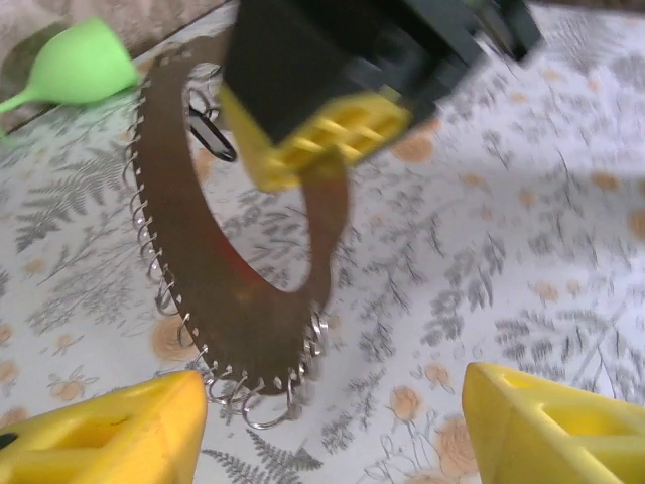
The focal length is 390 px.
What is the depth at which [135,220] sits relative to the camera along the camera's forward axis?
0.36 m

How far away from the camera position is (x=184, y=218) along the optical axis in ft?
0.63

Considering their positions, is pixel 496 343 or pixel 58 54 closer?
pixel 496 343

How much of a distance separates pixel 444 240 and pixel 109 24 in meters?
0.55

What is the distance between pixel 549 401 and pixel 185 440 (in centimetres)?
7.3

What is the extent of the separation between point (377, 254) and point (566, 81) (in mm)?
305

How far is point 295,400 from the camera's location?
243mm

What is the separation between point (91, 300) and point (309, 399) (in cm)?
19.4

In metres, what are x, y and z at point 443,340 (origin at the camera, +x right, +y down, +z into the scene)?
(0.077, 0.064, 0.256)

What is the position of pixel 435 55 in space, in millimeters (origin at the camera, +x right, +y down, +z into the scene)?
(31, -52, 110)

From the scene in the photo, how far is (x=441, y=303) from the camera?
0.896ft

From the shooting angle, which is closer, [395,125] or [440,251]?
[395,125]

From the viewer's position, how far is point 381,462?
0.22 m

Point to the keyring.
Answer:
[203, 272]

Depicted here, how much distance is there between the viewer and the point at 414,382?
242 millimetres

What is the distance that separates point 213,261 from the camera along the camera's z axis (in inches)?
7.14

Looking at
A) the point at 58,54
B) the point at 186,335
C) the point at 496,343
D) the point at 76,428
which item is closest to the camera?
the point at 76,428

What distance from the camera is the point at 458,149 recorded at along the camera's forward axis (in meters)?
0.37
